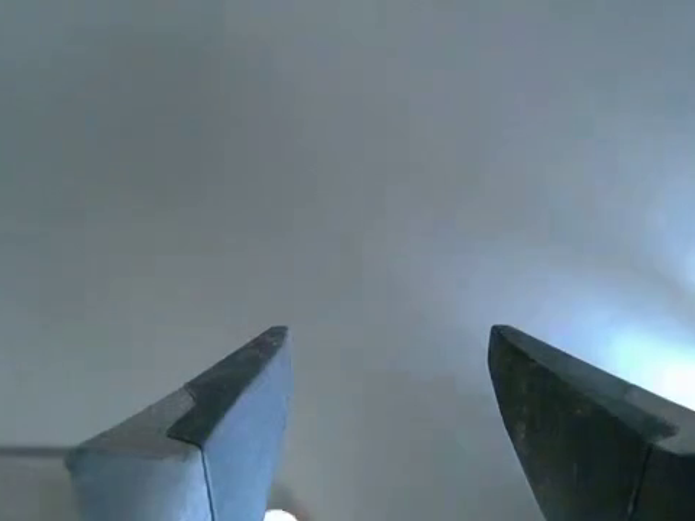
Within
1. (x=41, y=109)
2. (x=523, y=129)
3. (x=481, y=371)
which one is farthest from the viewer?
(x=481, y=371)

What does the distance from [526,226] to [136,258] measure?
178 millimetres

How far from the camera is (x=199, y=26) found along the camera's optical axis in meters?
0.145

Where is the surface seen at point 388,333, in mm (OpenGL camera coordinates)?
(20, -36, -232)

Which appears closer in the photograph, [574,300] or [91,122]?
[91,122]

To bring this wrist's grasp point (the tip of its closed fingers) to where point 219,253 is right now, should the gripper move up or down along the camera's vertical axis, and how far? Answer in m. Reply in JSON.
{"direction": "up", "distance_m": 0.023}

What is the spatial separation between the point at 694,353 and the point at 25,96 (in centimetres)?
43.7

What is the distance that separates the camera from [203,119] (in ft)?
0.516

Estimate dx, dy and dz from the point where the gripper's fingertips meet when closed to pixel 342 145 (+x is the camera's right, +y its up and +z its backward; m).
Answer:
(-0.011, 0.064, -0.070)

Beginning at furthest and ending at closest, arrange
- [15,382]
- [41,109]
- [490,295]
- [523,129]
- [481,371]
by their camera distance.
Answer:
1. [481,371]
2. [490,295]
3. [523,129]
4. [15,382]
5. [41,109]

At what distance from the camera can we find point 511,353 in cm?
9.0

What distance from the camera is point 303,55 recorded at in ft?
0.525

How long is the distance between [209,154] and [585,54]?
0.163m

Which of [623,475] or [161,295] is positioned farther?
[161,295]

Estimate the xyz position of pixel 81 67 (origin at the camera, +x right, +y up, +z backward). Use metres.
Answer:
(-0.079, 0.058, -0.138)

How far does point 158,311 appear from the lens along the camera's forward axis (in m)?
0.182

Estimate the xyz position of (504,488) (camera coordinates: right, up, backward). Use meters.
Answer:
(0.117, -0.170, -0.347)

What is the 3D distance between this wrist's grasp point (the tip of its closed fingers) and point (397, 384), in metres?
0.150

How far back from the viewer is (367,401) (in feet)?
0.816

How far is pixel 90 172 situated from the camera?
0.151m

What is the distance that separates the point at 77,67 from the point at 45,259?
0.212 ft

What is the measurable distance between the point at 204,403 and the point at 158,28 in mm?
123

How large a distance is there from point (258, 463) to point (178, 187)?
0.113 meters

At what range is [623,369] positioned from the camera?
0.327 m

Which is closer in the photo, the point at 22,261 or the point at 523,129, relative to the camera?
the point at 22,261

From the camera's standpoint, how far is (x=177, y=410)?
65 millimetres

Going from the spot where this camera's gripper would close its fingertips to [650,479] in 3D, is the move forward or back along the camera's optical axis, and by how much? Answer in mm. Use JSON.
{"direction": "back", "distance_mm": 54}
